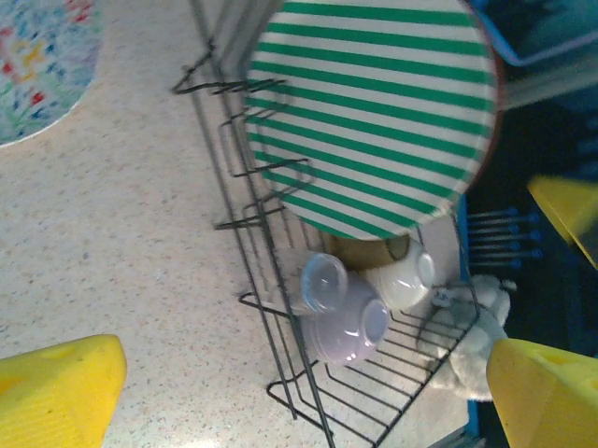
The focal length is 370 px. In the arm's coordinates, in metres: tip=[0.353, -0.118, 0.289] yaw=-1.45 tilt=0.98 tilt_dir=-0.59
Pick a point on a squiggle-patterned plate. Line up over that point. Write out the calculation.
Squiggle-patterned plate: at (50, 41)
Going straight down, the gripper lands at: (67, 317)
Gap right in the image ~ -0.041 m
Gap up in the image ~ 0.221 m
Image right, in the arm's axes = (cos(yaw), sin(yaw)) = (cos(-1.45), sin(-1.45)) = (0.121, -0.993)
Image up, in the arm's axes = (-sin(yaw), cos(yaw)) = (0.993, 0.121)
Move = gap right * image right + gap up * image up = -0.041 * (0.121, -0.993) + 0.221 * (0.993, 0.121) = (0.214, 0.067) m
New position = tip + move = (0.353, -0.118) + (0.214, 0.067) = (0.567, -0.051) m
Distance to move = sqrt(0.214**2 + 0.067**2) = 0.224 m
Lined up before moving (within 0.02 m)? 0.224 >= 0.02, so no
